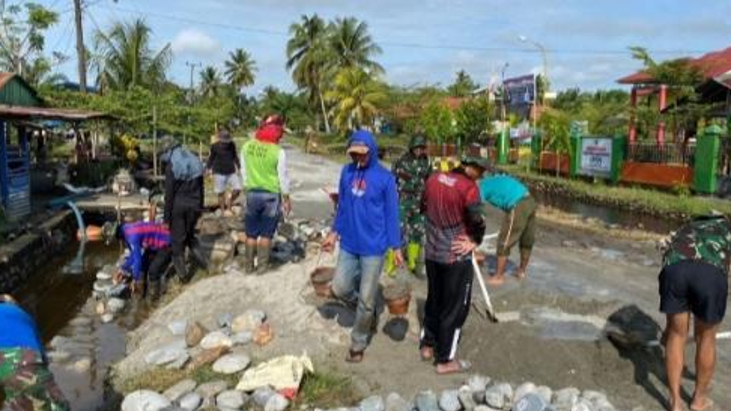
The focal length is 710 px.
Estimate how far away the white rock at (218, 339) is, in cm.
637.9
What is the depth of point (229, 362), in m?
5.86
